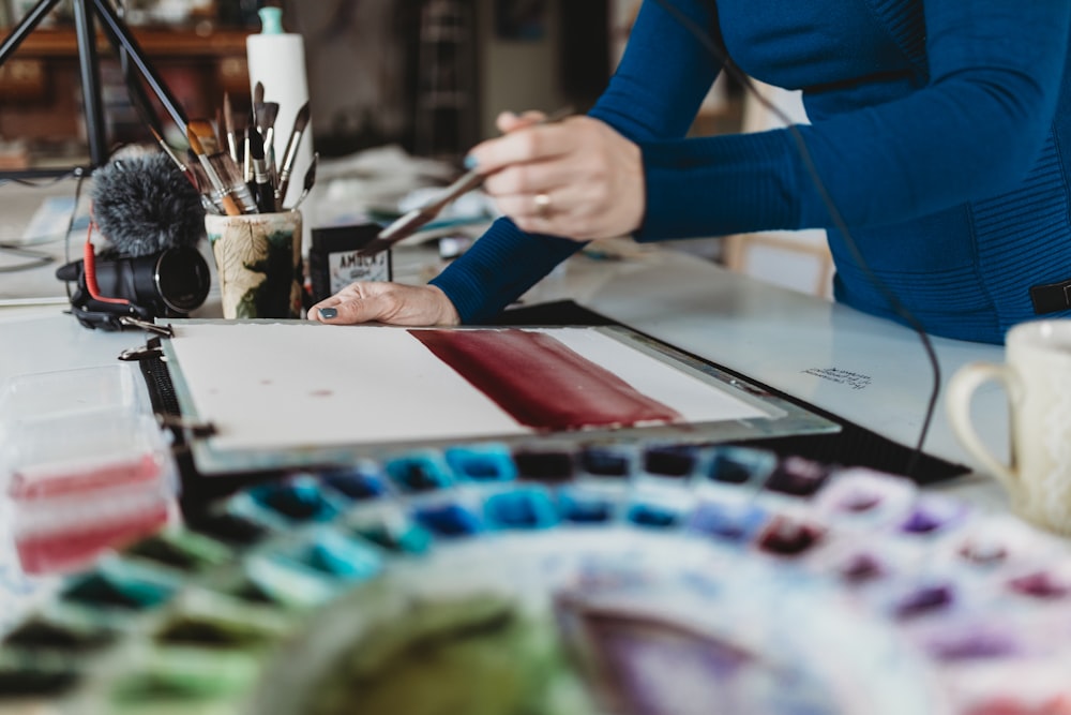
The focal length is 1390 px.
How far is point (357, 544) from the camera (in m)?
0.743
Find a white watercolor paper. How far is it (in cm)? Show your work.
Position in the image: (386, 386)
Endpoints: (171, 369), (767, 416)
Apparent span = √((767 − 171)² + (416 − 369)²) = 598 px
Physical span ≈ 40.6 cm
Distance from the camera = focal length × physical span ÷ apparent span = 1390 × 40.6 ÷ 598 = 94.4 cm
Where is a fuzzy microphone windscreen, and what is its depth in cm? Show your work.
Position in the image: (146, 205)
Endpoints: (93, 175), (202, 236)
Apparent span = √((202 − 93)² + (236 − 175)²) = 125 px
Physical span ≈ 11.1 cm
Distance from the camera = focal length × physical span ÷ apparent span = 1390 × 11.1 ÷ 125 = 123.4 cm
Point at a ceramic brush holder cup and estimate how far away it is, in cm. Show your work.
Position in the image: (258, 264)
Endpoints: (244, 214), (273, 317)
Apparent span = √((273 − 244)² + (317 − 214)²) = 107 px
Physical span ≈ 9.0 cm
Distance from the camera = focal length × physical span ÷ apparent span = 1390 × 9.0 ÷ 107 = 116.9 cm
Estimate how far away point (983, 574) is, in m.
0.727
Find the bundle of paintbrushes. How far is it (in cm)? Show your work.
Position in the image: (244, 159)
Endpoints: (176, 164), (315, 155)
Apparent span = √((315 − 176)² + (164 − 155)²) = 139 px
Physical span ≈ 11.6 cm
Distance from the camera = focal length × physical span ÷ apparent span = 1390 × 11.6 ÷ 139 = 116.0 cm
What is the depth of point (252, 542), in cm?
74.4
